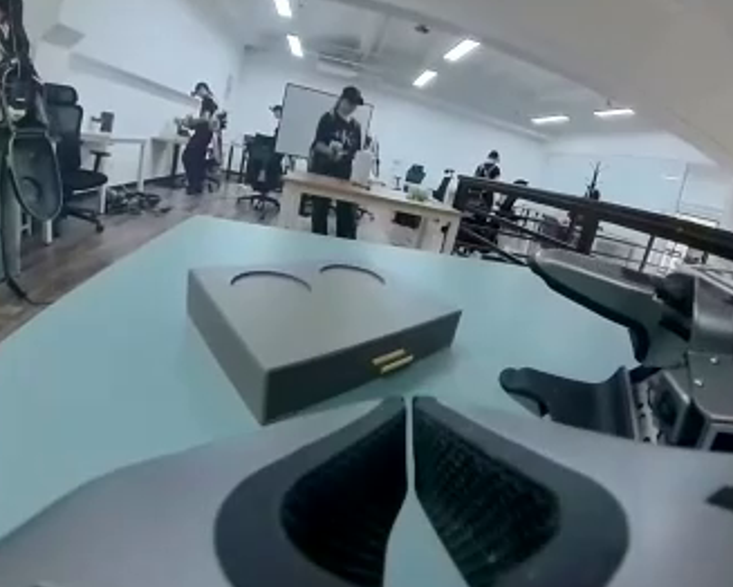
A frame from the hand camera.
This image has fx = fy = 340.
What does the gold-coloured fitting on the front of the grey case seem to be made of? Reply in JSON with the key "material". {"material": "metal"}
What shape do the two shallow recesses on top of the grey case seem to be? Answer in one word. Round
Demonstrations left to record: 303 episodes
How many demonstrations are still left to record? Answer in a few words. 303 episodes
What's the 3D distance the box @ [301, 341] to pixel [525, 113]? 6.16 meters.
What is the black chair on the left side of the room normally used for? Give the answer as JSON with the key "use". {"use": "sitting on"}
